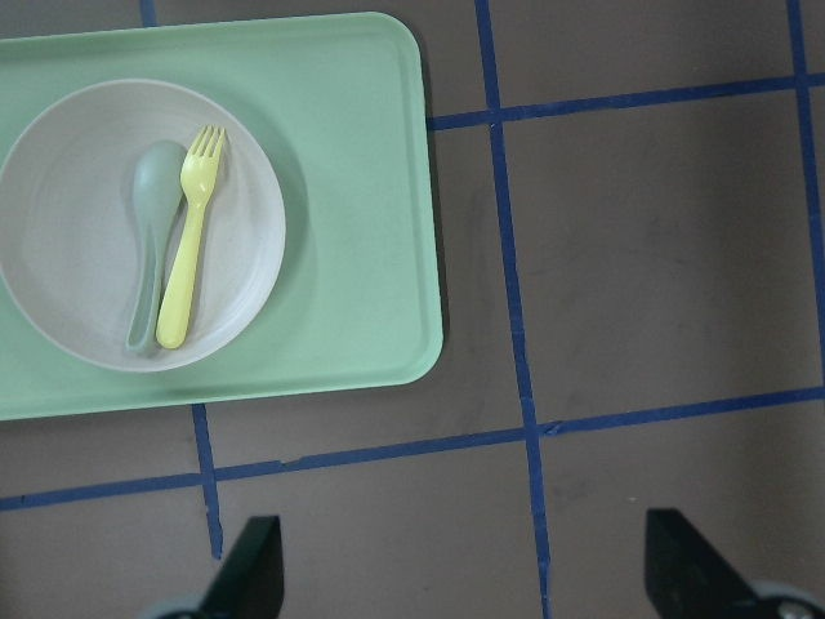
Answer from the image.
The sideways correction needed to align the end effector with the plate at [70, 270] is 26 centimetres to the left.
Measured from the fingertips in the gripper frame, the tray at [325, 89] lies 8 centimetres to the left, 19 centimetres up and 29 centimetres forward.
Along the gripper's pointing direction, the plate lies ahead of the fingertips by 28 centimetres.
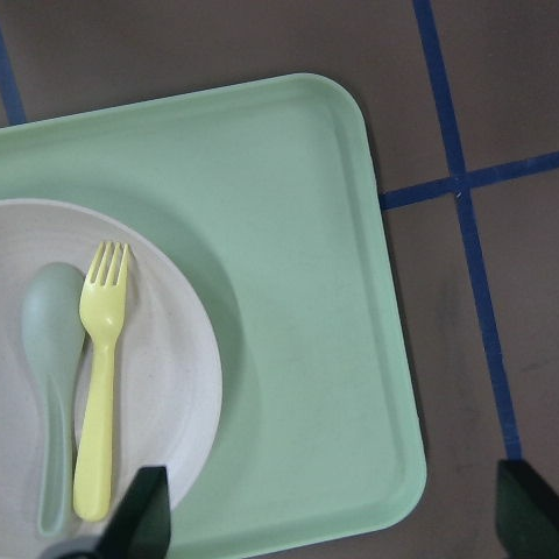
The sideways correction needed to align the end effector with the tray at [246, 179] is 4 centimetres to the left.
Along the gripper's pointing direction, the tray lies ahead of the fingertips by 16 centimetres.
